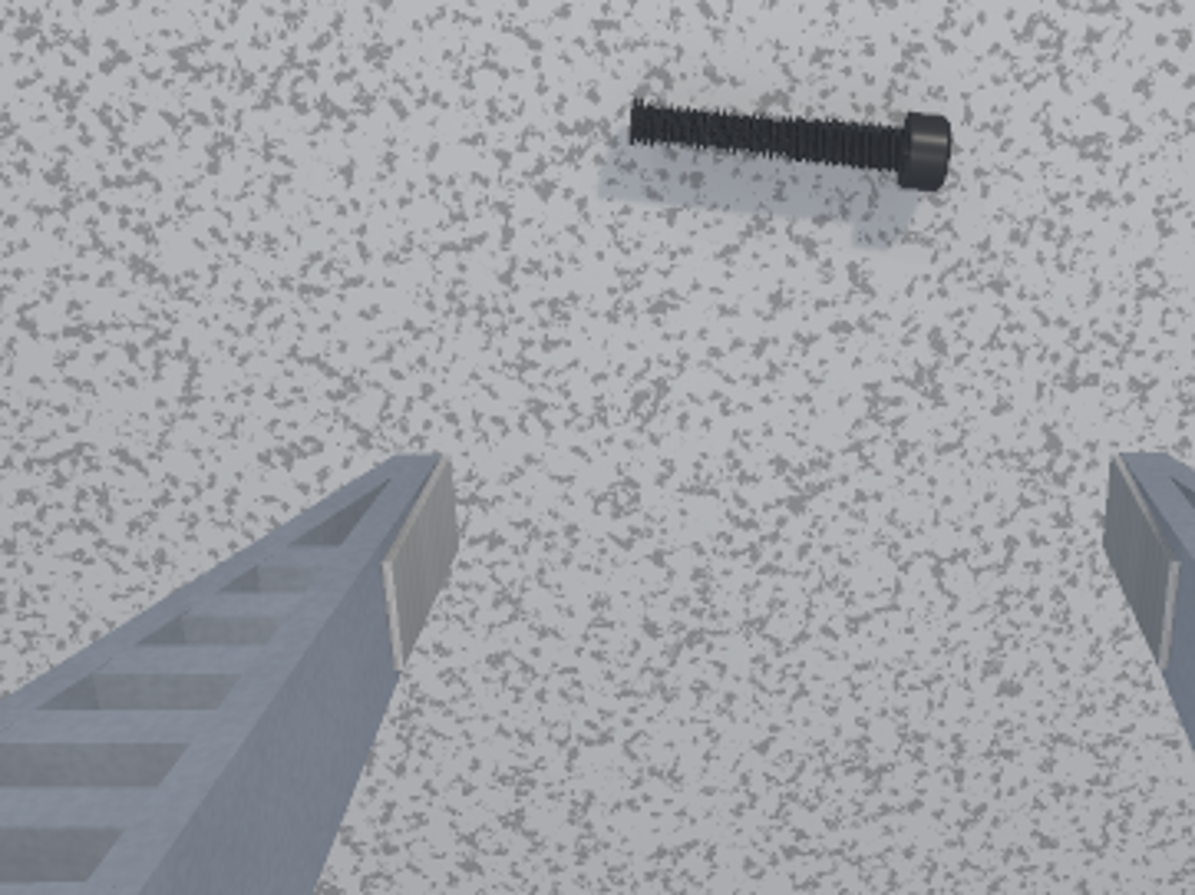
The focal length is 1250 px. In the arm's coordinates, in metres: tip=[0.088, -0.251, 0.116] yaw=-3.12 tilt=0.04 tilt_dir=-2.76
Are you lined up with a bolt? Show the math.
Bolt: pixel (810, 137)
Going straight down, the gripper lands at: (756, 202)
Gap right in the image ≈ 0.010 m
Gap up in the image ≈ 0.016 m
Image right, in the arm's axes = (cos(yaw), sin(yaw)) = (cos(-3.12), sin(-3.12)) = (-1.000, -0.022)
Image up, in the arm's axes = (-sin(yaw), cos(yaw)) = (0.022, -1.000)
Move = gap right · image right + gap up · image up = 0.010 · (-1.000, -0.022) + 0.016 · (0.022, -1.000) = (-0.010, -0.016) m
Target = tip + move = (0.088, -0.251) + (-0.010, -0.016) = (0.078, -0.267) m
Distance to move = √((-0.010)² + (-0.016)²) = 0.019 m
Lined up (within 0.02 m)? 0.019 < 0.02, so yes
